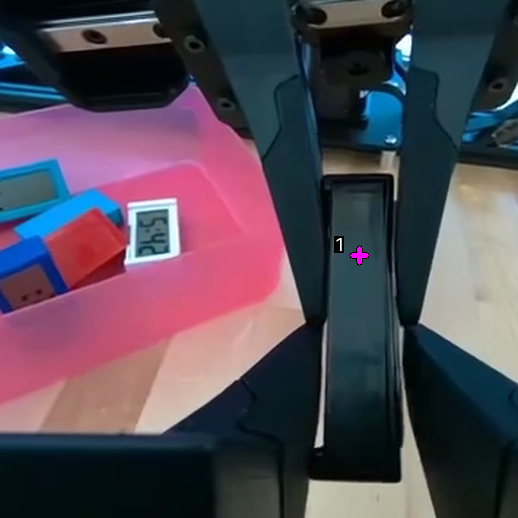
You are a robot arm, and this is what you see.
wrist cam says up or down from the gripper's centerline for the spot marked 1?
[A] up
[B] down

A

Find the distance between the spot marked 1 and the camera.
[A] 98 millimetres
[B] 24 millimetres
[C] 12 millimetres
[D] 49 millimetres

A

